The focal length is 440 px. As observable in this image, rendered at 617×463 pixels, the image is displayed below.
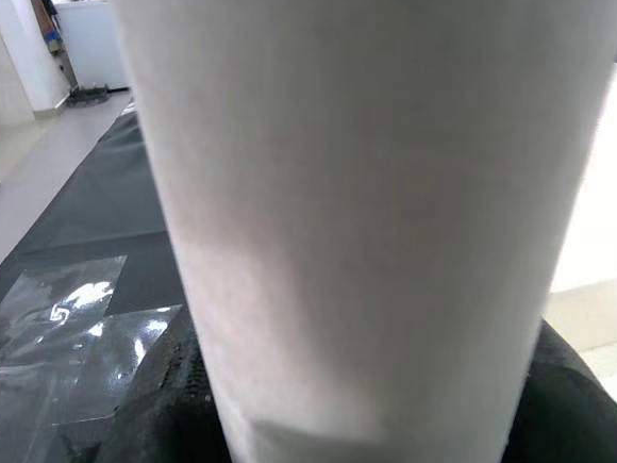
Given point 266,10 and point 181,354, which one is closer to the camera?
point 266,10

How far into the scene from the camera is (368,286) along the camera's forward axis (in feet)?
0.161

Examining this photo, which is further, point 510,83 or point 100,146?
point 100,146

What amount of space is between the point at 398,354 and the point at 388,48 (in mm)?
35

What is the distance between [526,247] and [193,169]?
0.040 meters

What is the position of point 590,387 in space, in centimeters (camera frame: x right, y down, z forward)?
(4.2, 2.3, 6.4)

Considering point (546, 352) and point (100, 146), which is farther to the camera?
point (100, 146)

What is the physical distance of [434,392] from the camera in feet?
0.187

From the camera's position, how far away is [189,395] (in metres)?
0.061

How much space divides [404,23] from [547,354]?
5.7cm

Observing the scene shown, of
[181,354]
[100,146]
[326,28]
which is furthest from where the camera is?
[100,146]

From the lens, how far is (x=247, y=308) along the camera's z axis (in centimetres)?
5.4

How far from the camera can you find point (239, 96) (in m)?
0.042

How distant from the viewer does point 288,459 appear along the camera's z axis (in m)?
0.058

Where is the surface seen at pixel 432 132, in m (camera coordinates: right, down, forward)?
(0.012, -0.010, 0.042)

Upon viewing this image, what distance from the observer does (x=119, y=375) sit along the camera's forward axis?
0.191 meters

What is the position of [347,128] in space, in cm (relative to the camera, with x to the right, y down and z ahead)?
(0.4, -1.0, 4.2)

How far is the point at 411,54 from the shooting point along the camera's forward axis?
3.9 cm

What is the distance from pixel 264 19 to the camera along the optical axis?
3.8cm

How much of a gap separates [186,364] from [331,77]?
47 mm

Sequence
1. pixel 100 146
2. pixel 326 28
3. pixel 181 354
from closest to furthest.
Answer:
pixel 326 28 < pixel 181 354 < pixel 100 146
